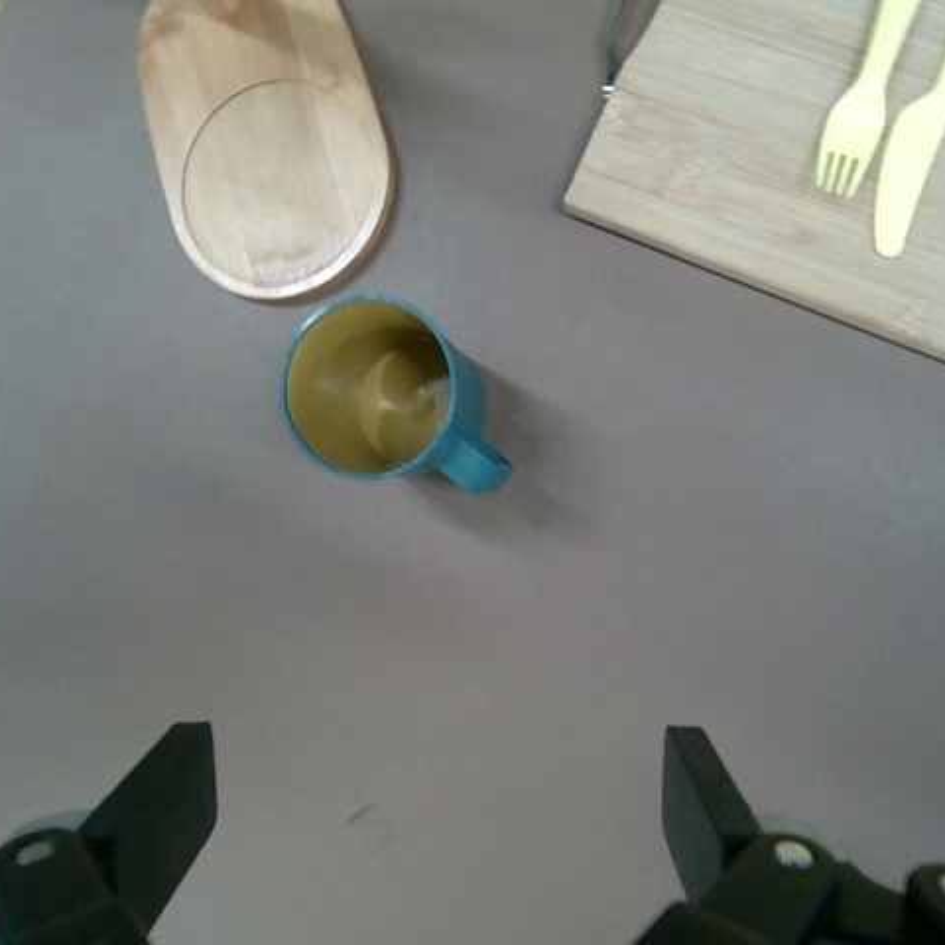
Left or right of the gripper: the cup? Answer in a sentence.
It's left for the cup.
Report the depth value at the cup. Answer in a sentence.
Its depth is about 431 mm.
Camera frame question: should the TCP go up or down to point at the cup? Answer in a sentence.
Move the hand up.
